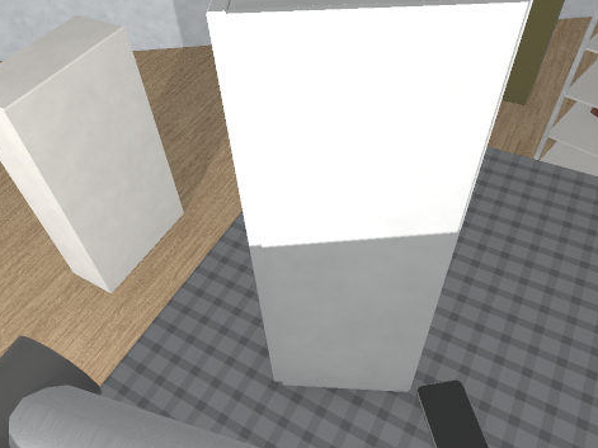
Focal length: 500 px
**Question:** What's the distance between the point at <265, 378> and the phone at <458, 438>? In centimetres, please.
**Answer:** 29.5

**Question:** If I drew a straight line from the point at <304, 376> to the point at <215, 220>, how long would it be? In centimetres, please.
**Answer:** 114.9

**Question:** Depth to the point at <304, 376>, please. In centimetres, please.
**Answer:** 77.1

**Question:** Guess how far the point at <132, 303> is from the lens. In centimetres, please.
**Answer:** 162.3

